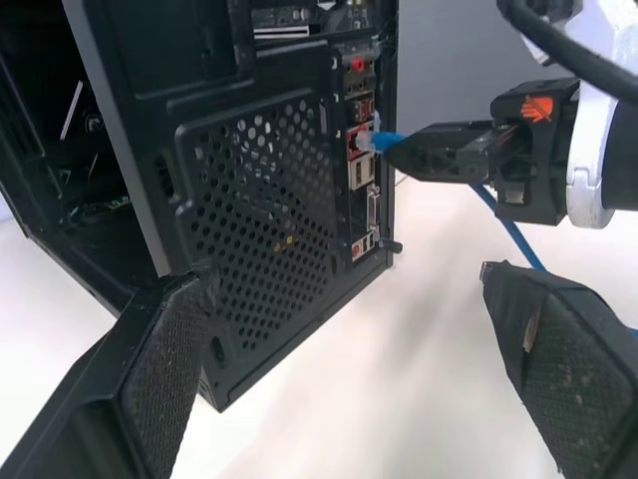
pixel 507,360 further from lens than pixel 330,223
no

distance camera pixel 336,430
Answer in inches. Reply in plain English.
Maybe 9.0 inches.

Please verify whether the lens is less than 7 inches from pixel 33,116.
no

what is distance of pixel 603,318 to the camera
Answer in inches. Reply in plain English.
Maybe 2.6 inches.

